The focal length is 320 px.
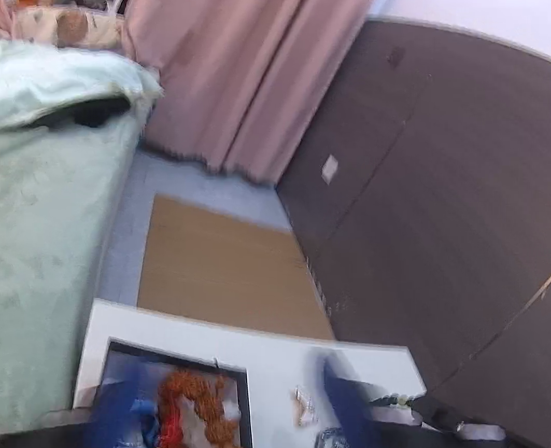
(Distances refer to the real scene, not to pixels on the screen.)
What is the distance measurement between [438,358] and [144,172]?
1.40 meters

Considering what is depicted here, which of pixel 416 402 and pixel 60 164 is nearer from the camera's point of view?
pixel 416 402

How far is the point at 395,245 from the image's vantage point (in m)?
1.00

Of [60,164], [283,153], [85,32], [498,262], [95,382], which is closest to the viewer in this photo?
[95,382]

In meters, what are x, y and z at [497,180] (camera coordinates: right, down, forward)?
(0.613, -0.144, 0.715)

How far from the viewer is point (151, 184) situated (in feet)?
4.46

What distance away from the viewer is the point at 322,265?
131.9 cm

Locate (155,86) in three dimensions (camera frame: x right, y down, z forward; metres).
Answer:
(-0.293, -0.366, 0.732)

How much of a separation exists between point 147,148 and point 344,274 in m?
1.23

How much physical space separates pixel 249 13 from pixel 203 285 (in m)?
1.22

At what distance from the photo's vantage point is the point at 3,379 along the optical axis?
0.512 feet

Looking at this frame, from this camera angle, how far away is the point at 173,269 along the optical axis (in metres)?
1.00

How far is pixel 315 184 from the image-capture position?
154.4 centimetres

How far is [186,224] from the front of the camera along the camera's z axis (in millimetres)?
1241

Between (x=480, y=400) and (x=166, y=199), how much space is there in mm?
1329

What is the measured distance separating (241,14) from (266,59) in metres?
0.26

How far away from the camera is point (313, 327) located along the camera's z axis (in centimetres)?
109.8

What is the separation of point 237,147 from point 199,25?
678 mm

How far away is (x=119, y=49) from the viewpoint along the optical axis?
1.23 meters

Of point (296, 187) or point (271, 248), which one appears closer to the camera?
point (271, 248)

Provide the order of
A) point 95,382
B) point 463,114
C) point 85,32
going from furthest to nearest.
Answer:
point 85,32
point 463,114
point 95,382

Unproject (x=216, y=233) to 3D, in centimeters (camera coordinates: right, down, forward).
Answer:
(-23.8, 3.8, 128.6)

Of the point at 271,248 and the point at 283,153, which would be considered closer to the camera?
the point at 271,248
